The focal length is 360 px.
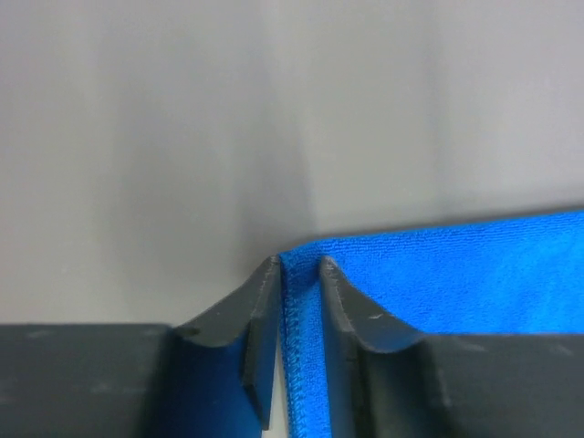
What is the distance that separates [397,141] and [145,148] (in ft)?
0.345

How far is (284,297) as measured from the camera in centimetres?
14.5

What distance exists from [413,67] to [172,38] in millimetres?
102

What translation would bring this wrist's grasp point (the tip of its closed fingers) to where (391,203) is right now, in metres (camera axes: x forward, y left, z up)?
(0.011, -0.042, 0.027)

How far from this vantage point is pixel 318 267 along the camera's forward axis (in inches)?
5.84

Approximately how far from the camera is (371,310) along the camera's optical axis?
0.091m

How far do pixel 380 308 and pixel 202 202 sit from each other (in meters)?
0.081

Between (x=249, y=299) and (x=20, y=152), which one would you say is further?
(x=20, y=152)

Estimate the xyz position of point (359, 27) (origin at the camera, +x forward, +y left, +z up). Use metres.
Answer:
(0.150, -0.027, 0.082)

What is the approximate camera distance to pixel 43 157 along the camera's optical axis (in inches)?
4.92

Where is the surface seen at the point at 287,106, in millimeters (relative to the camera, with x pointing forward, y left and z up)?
(145, 4, 46)

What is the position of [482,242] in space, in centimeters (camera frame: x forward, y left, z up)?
(16.8, -8.8, -1.1)

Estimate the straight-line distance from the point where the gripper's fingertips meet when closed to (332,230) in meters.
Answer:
0.021

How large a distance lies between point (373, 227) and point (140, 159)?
10.0 cm

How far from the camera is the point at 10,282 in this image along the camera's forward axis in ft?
0.411

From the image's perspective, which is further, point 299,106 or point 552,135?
point 552,135

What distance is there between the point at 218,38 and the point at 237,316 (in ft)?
0.351

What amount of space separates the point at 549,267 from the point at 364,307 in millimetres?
139

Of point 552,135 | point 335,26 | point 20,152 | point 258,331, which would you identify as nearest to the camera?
point 258,331

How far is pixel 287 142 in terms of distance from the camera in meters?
0.146

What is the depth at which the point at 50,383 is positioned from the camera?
3.1cm

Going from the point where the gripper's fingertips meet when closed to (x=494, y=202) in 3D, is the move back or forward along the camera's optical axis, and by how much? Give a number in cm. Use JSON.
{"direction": "forward", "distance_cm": 2.5}

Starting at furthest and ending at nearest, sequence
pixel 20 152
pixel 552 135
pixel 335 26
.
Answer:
pixel 552 135 → pixel 335 26 → pixel 20 152

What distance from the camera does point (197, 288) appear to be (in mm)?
142

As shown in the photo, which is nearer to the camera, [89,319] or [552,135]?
[89,319]

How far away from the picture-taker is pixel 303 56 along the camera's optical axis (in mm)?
145

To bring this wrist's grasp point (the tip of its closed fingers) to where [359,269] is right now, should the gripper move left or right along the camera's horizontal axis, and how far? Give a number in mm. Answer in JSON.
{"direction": "right", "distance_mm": 26}
